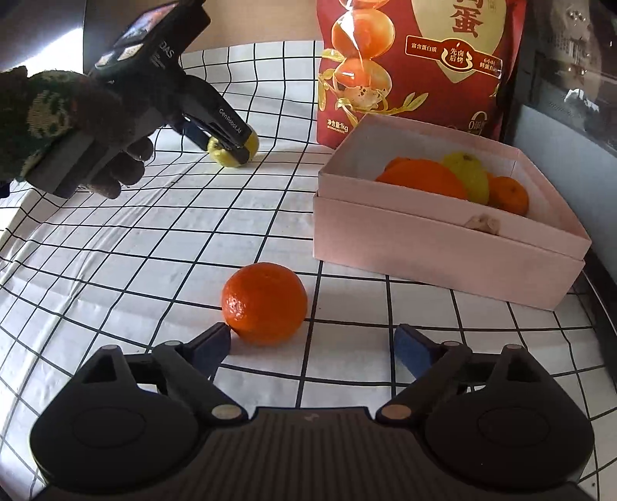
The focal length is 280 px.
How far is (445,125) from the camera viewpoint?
28.9 cm

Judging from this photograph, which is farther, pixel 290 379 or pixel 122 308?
pixel 122 308

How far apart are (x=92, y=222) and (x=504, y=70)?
1.689ft

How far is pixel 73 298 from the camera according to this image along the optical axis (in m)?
0.175

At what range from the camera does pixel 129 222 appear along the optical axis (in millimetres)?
256

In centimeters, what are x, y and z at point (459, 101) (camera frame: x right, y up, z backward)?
(17.2, 18.3, -26.6)

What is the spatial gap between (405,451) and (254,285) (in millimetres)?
109

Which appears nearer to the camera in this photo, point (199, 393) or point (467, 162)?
point (199, 393)

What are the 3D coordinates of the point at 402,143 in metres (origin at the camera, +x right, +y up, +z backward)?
(0.109, 0.137, -0.310)

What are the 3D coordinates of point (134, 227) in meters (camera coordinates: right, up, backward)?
(-0.176, 0.031, -0.247)

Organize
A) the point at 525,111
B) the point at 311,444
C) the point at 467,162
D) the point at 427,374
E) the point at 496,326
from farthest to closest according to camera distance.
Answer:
the point at 525,111 > the point at 467,162 > the point at 496,326 > the point at 427,374 > the point at 311,444

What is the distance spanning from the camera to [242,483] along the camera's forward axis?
3.6 cm

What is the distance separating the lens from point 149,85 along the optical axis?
0.504 ft

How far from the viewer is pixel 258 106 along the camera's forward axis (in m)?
0.387

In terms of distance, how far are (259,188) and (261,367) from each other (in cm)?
20.4

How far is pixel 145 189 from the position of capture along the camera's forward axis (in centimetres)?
31.0

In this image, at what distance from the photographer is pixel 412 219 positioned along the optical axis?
0.541 ft

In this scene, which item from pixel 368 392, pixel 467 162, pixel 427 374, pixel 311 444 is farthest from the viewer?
pixel 467 162

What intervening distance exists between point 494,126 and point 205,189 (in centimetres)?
35.9

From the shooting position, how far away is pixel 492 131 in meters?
0.285

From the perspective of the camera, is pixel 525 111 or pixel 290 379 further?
pixel 525 111

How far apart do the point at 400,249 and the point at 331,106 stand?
269mm

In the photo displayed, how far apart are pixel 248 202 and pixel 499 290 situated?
235 millimetres
